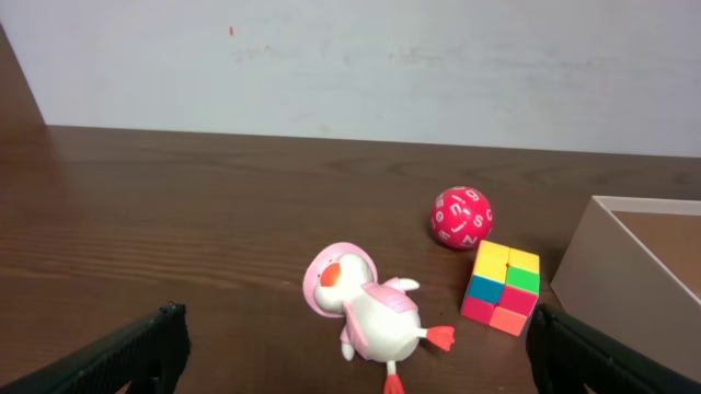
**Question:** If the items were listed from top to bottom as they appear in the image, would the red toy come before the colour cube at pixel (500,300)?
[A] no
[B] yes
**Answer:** B

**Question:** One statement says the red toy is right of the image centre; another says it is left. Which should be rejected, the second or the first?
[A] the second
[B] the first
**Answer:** A

